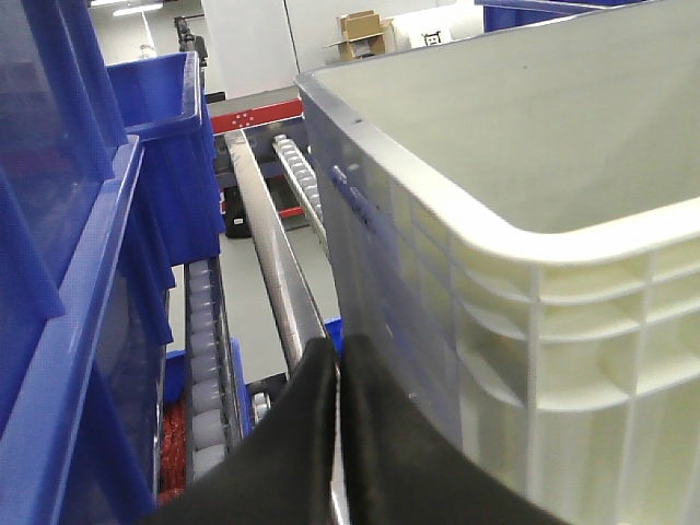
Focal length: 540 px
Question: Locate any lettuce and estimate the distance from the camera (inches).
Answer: I don't see any lettuce in this image.

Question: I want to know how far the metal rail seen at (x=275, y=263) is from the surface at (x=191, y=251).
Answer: Roughly 4.9 inches in a straight line.

